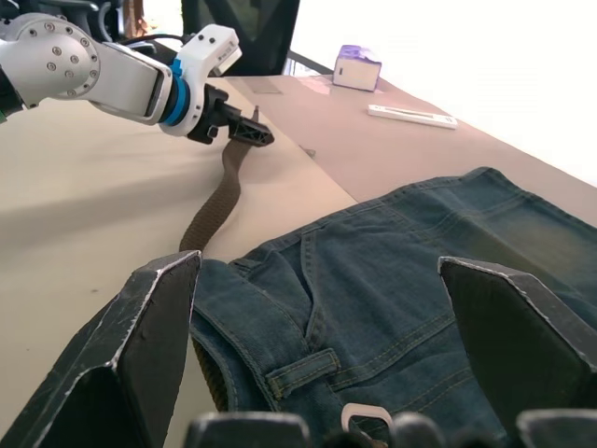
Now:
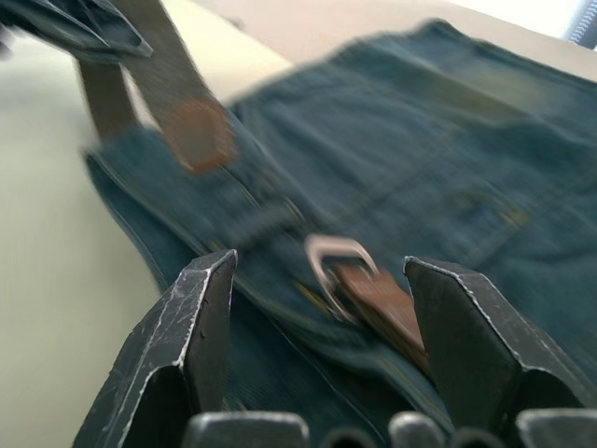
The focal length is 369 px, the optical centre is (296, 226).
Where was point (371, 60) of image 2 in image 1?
[423, 204]
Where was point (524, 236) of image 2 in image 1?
hidden
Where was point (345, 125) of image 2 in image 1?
[390, 271]
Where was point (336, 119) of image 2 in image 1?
[382, 264]
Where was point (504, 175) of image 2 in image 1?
hidden
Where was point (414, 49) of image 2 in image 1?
[464, 196]
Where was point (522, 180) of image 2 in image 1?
hidden
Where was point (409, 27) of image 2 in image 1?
[462, 174]
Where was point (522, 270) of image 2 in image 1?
out of view
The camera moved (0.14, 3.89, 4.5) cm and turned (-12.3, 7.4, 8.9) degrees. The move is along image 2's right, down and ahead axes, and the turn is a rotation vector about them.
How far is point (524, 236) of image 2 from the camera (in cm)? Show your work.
Same point in image 1: hidden, so can't triangulate
Depth ≈ 21.0 cm
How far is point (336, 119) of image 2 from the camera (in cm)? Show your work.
Same point in image 1: (382, 264)
Lens distortion: small
Without the rotation = (382, 264) rotated by (12.3, -7.4, -8.9) degrees = (332, 175)
Disparity in y = 175 − 119 = 56 px
Pixels from centre = 175 − 226 = -51 px
Depth = (focal length × move down − pixels from centre × move ahead) / disparity = (369 × 3.89 − (-51) × 4.5) / 56 = (1435.41 − (-229.5)) / 56 = 1664.91 / 56 = 29.7 cm
